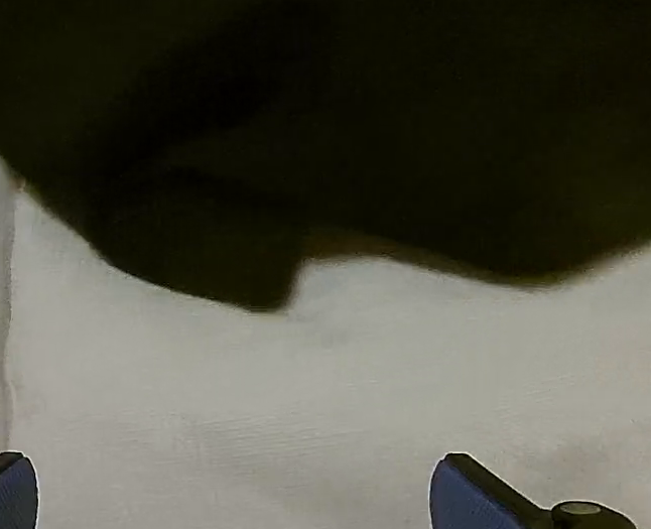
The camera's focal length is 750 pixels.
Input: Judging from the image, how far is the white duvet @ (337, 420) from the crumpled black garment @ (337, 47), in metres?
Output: 0.118m.
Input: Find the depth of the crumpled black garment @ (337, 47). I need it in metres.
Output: 0.234m.
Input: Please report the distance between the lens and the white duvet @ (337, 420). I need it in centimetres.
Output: 23.0cm.
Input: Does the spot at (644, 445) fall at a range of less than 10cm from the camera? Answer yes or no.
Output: No.
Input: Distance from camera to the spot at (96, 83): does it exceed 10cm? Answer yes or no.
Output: Yes.
